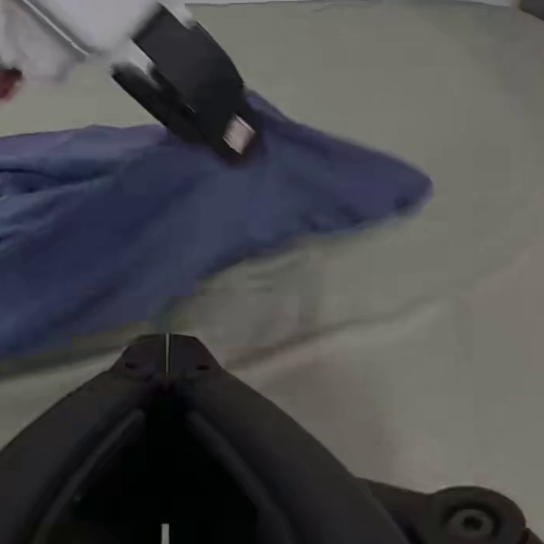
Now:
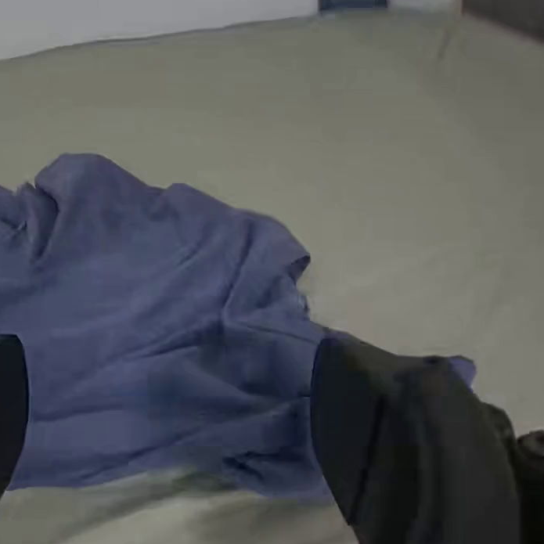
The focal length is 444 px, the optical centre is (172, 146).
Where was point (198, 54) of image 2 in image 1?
[277, 23]
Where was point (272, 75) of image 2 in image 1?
[346, 47]
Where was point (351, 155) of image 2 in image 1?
[416, 116]
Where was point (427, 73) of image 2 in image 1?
[483, 59]
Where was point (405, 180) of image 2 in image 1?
[460, 140]
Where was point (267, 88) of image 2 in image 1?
[342, 57]
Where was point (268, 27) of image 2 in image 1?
[341, 6]
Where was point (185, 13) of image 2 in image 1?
out of view
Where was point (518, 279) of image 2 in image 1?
out of view
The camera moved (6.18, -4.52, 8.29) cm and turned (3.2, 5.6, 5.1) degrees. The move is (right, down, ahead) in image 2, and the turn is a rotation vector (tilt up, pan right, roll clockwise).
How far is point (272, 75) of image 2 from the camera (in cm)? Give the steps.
Match in image 1: (346, 47)
Lens distortion: too large to triangulate
Depth ≈ 70.9 cm
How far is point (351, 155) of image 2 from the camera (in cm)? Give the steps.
Match in image 1: (416, 116)
Lens distortion: too large to triangulate
Depth ≈ 48.6 cm
